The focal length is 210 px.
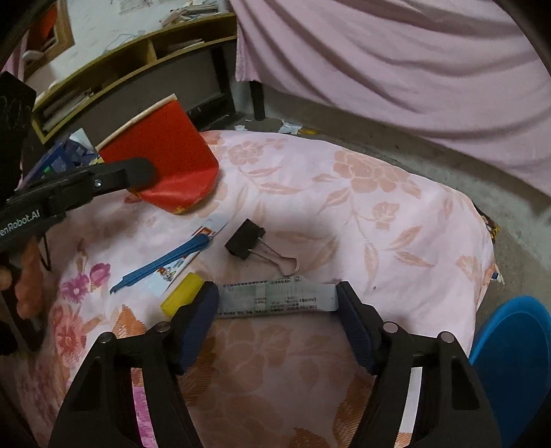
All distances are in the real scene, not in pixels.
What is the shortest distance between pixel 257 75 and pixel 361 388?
3.916 feet

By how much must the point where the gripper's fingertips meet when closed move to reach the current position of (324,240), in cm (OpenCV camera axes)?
(3.2, -2.9, 0.4)

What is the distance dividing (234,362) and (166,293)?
0.059 meters

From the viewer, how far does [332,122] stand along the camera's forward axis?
960 mm

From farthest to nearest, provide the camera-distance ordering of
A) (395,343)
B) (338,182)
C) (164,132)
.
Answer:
(338,182)
(164,132)
(395,343)

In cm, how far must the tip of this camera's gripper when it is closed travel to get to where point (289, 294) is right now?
2.2

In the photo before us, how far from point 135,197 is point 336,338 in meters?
0.203

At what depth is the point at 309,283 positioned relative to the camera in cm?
11.1

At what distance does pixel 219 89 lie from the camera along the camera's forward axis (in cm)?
117.6

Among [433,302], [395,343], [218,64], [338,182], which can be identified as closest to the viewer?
[395,343]

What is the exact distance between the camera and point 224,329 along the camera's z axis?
103 mm

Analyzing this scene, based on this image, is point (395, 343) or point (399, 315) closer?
point (395, 343)

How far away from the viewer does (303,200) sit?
0.151m

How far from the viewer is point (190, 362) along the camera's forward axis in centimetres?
6.7

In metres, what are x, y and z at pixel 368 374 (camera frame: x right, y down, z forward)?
(0.047, 0.071, 0.078)

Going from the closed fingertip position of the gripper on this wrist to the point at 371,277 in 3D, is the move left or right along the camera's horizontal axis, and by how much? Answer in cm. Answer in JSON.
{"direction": "right", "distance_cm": 5.6}

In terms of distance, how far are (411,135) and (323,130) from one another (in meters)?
0.474

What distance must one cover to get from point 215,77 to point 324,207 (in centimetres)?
143.7

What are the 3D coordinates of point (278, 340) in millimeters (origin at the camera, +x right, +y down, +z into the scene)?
(2, 57, 98)

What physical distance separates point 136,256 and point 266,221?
10.0 cm

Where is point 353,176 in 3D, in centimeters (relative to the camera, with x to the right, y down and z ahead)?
(6.2, -4.1, 15.1)

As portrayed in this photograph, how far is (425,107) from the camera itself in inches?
20.64

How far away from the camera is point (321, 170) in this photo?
160mm

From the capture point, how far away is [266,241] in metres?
0.140

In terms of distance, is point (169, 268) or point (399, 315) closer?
point (399, 315)

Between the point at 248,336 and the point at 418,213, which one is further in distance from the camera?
the point at 418,213

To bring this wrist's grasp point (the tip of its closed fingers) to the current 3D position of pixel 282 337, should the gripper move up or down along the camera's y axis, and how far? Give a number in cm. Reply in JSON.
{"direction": "down", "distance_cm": 1.9}
